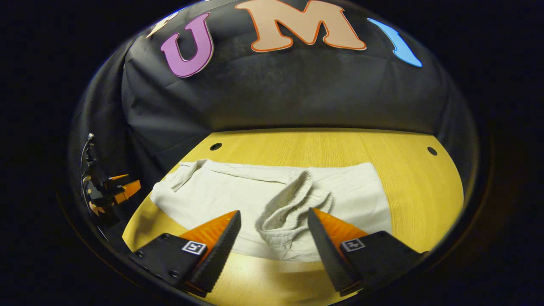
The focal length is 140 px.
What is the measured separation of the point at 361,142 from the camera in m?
0.373

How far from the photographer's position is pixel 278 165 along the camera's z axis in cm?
37.7

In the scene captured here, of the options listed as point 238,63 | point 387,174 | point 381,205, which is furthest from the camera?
point 238,63

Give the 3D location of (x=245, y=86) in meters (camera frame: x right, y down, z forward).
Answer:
(-0.091, -0.267, 0.396)

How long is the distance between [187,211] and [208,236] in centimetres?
25.8

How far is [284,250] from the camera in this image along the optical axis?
0.529 feet

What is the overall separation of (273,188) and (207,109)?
0.453m

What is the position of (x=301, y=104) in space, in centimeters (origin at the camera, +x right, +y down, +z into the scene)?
(9.8, -19.8, 42.0)

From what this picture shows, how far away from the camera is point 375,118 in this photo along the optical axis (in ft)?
1.230

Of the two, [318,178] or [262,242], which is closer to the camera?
[262,242]

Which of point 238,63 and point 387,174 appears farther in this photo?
point 238,63

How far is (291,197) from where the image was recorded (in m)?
0.229

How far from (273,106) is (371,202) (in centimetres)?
43.2

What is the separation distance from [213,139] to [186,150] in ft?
0.738

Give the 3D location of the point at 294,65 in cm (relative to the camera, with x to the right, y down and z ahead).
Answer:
(6.4, -30.8, 31.6)

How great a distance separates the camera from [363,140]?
37.9cm

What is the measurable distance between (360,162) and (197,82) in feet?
2.034

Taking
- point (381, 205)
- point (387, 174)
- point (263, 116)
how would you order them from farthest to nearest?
point (263, 116) → point (387, 174) → point (381, 205)

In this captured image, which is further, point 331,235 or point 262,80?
point 262,80

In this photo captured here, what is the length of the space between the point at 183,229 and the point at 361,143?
56.6 centimetres

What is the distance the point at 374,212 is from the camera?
165 millimetres

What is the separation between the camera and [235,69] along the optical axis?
1.137 ft

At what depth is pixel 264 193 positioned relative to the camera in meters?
0.277
